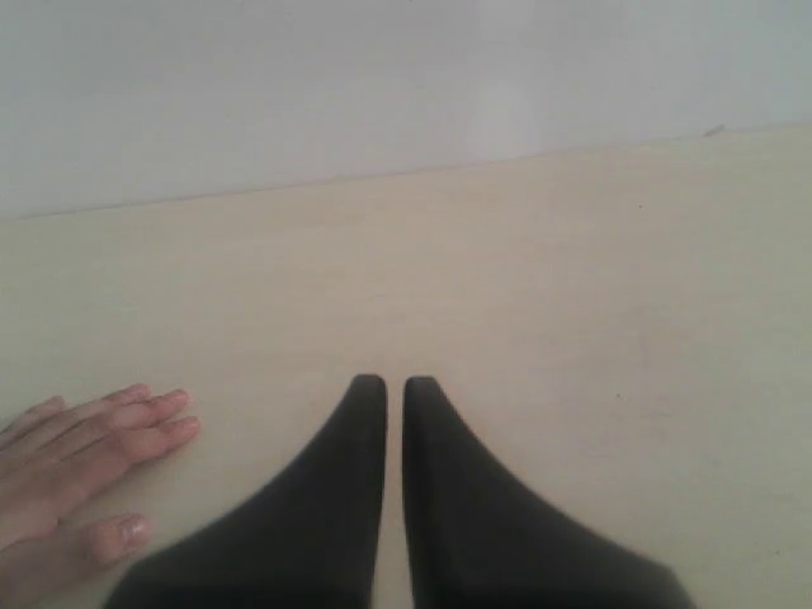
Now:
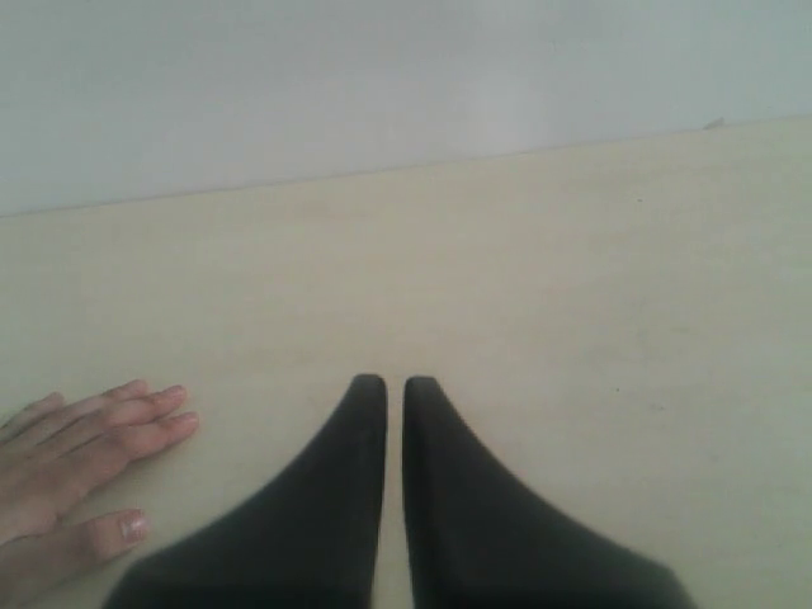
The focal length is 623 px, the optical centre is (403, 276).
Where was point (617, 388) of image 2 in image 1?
[617, 392]
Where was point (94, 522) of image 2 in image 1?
[95, 525]
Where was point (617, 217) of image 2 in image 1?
[617, 222]
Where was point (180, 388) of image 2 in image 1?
[182, 392]
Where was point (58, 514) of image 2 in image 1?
[59, 517]
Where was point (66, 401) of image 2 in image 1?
[68, 404]
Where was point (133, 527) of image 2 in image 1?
[134, 531]
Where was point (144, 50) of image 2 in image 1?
[146, 55]
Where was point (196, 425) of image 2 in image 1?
[196, 429]
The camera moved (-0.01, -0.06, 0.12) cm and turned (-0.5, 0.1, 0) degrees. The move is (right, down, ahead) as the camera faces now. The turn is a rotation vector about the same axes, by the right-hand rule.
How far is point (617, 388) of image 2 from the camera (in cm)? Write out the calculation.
Match in image 1: (617, 392)
Lens distortion: small
With the camera's turn undone = (617, 392) rotated by (0.5, -0.1, 0) degrees = (615, 386)
Parallax in x = 615 - 617 = -2 px, too small to triangulate
Estimated depth ≈ 36.8 cm
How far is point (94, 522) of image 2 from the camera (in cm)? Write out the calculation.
Match in image 1: (95, 525)
Lens distortion: small
With the camera's turn undone = (95, 525) rotated by (0.5, -0.1, 0) degrees = (95, 519)
Parallax in y = 519 - 522 = -3 px, too small to triangulate
Estimated depth ≈ 31.0 cm
